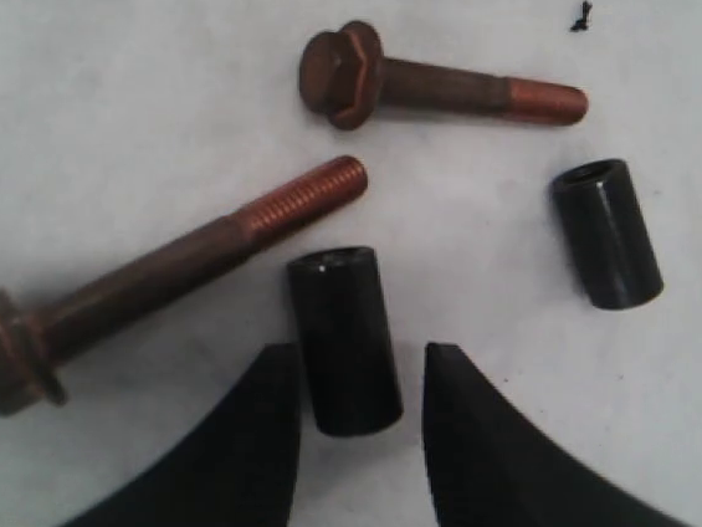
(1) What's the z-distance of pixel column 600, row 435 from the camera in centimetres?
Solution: ~16.3 cm.
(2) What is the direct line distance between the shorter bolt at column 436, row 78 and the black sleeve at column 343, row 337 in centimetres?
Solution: ~5.5 cm.
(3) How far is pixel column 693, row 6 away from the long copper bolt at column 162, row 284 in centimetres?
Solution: ~16.2 cm.
